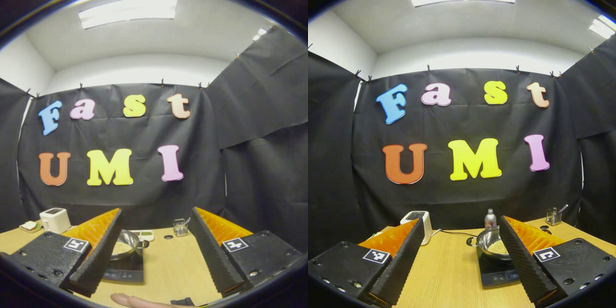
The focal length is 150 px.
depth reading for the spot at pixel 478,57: 122 cm
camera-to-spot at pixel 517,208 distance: 91 cm
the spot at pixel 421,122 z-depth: 101 cm
